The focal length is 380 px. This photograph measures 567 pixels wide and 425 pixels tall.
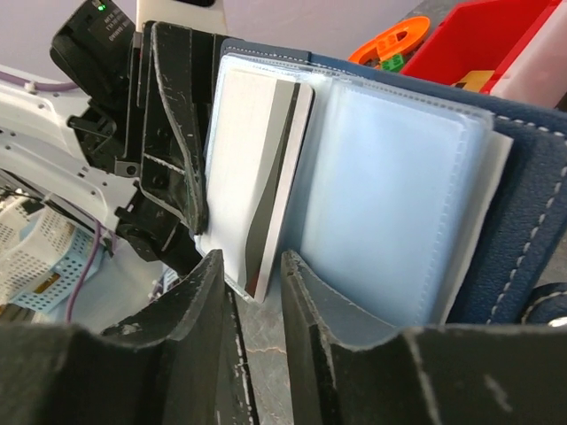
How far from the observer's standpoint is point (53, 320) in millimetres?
808

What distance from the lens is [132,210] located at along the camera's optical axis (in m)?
0.473

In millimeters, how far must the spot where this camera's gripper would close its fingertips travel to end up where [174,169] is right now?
102

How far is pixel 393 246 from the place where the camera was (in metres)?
0.116

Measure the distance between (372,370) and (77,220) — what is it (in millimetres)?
916

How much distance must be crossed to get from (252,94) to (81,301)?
78.9 centimetres

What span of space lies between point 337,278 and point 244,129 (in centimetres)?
6.8

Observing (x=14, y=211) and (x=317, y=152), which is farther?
(x=14, y=211)

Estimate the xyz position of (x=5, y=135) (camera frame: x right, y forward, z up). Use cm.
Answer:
(-32.5, 42.2, 9.0)

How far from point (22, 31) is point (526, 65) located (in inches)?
28.08

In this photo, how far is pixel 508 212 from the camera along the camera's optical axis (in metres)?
0.102

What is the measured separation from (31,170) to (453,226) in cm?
48.5

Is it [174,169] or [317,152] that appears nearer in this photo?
[317,152]

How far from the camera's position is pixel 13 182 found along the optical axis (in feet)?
2.318

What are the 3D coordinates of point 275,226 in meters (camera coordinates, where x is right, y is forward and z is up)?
(-0.003, 0.145, -0.005)

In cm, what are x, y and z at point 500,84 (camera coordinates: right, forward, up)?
(17.5, 32.1, 10.3)

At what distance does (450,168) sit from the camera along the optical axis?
4.00 inches

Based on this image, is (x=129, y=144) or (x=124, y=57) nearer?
(x=129, y=144)

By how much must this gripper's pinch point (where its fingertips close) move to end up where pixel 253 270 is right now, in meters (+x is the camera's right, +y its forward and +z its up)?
(0.000, 0.006, -0.006)

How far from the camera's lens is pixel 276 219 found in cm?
14.4

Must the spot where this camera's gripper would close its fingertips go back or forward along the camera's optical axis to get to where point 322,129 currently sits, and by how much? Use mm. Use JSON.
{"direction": "back", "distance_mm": 22}

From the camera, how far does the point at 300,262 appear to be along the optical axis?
127mm

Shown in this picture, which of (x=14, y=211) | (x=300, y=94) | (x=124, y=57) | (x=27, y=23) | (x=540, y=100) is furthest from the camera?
(x=14, y=211)

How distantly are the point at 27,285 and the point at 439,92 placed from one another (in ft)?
2.993

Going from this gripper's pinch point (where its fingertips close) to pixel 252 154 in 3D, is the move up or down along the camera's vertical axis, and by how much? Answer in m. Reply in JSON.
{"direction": "up", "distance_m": 0.040}

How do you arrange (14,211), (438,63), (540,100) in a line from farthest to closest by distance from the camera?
(14,211)
(438,63)
(540,100)

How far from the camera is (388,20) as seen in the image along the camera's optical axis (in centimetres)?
74.6
